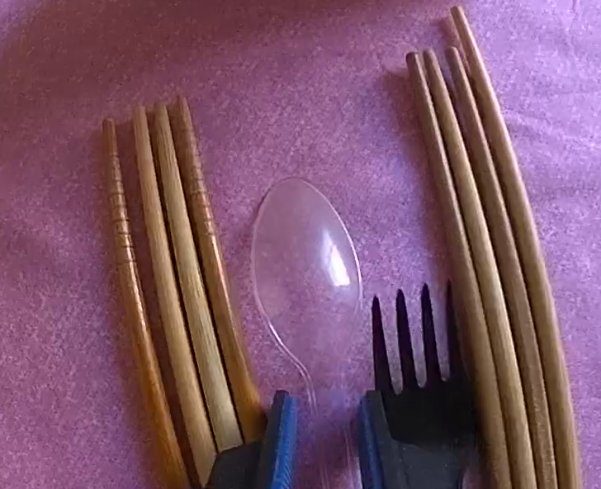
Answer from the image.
[request] Tell me the distance from the camera to the point at 542,276.
Options: 11 inches | 5 inches | 23 inches
[reply] 5 inches
[request] Tell me if the point at 330,125 is nearer to the camera than 2 inches.
Options: No | Yes
[reply] No
[request] How far does the point at 599,116 lie from the point of view of this shot?
Options: 11 inches | 20 inches | 6 inches | 3 inches
[reply] 6 inches
[request] Based on this photo, what's the distance between the point at 330,125 and the point at 542,276?
Options: 5 inches | 1 inch | 2 inches | 3 inches
[reply] 3 inches
